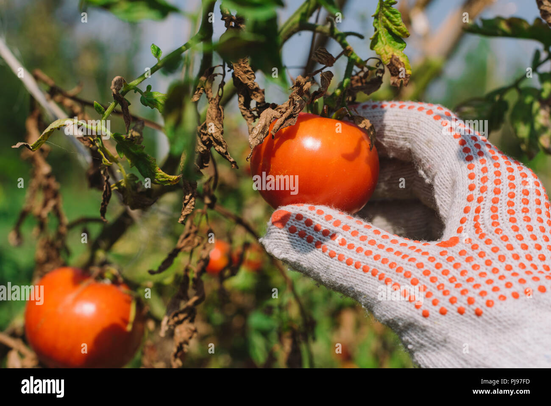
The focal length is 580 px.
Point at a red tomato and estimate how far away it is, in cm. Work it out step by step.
Location: (317, 164)
Opposite edges: (251, 162), (378, 166)
Apparent size = sqrt((378 - 251)^2 + (166 - 162)^2) = 127 px
True size ≈ 6.9 cm
Depth = focal length * true size / apparent size = 580 * 6.9 / 127 = 31.5 cm
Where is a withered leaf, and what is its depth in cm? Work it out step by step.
Location: (215, 121)
Opposite edges: (209, 77), (232, 167)
Apparent size = sqrt((232 - 209)^2 + (167 - 77)^2) = 93 px
True size ≈ 4.7 cm
Depth = focal length * true size / apparent size = 580 * 4.7 / 93 = 29.3 cm
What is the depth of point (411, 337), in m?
0.307
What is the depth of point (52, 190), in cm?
43.7
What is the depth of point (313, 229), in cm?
31.8
